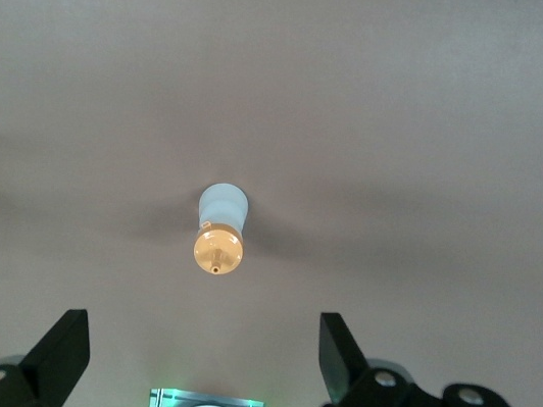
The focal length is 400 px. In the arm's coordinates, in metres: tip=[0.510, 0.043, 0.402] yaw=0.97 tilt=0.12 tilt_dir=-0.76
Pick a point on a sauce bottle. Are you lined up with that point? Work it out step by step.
Sauce bottle: at (219, 230)
Where the gripper would land: (218, 226)
Error right in the picture ≈ 0.001 m
Error up in the picture ≈ -0.002 m
Picture right, in the arm's axes = (cos(yaw), sin(yaw)) = (cos(0.97), sin(0.97)) = (0.565, 0.825)
Picture up, in the arm's axes = (-sin(yaw), cos(yaw)) = (-0.825, 0.565)
Move = error right × picture right + error up × picture up = 0.001 × (0.565, 0.825) + (-0.002) × (-0.825, 0.565) = (0.002, 0.000) m
Target = tip + move = (0.510, 0.043) + (0.002, 0.000) = (0.512, 0.043) m
Distance to move = √(0.002² + 0.000²) = 0.002 m
Lined up (within 0.02 m)? 0.002 < 0.02, so yes
